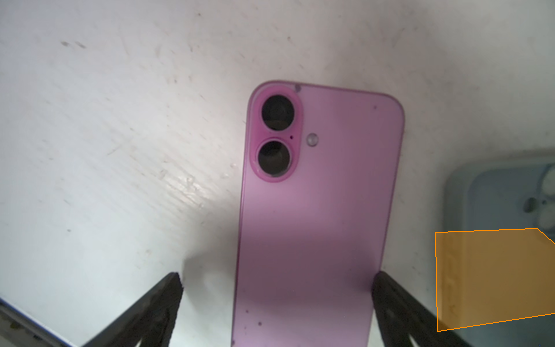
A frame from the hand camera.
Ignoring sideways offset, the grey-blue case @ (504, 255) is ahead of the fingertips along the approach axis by 12 millimetres.
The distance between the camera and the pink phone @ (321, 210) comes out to 97 millimetres.
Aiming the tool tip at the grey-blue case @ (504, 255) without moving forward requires 124 millimetres right and 2 millimetres up.
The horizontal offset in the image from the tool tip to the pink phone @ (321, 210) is 23 millimetres right.
